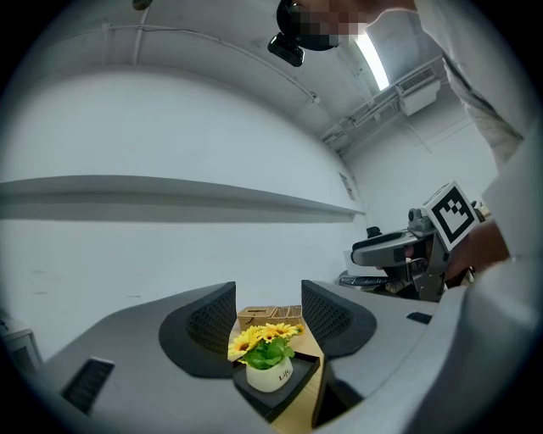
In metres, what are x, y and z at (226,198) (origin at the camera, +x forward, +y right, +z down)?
(0.755, -0.279, -0.119)

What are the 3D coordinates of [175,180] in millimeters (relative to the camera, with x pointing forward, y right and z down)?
(478, -433, -169)

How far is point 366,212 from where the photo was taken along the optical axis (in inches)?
90.34

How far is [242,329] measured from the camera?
494mm

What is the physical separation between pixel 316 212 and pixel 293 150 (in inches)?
27.39

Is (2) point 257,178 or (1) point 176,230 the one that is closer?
(1) point 176,230

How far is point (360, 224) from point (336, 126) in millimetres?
1858

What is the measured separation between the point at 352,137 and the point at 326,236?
7.946 feet

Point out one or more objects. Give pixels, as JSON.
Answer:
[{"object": "potted flower", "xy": [270, 358]}, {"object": "tray", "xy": [288, 397]}]

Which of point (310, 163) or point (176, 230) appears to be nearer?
point (176, 230)

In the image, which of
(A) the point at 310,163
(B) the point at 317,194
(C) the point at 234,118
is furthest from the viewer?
(A) the point at 310,163

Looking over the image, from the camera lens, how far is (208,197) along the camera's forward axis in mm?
683

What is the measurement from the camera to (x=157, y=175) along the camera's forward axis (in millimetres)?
423

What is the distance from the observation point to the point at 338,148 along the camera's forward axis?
96.60 inches

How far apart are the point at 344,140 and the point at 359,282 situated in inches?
106.33

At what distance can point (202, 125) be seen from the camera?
0.642m

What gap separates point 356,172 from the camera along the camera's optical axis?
244.5cm

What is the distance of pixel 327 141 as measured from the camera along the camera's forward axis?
220.4cm
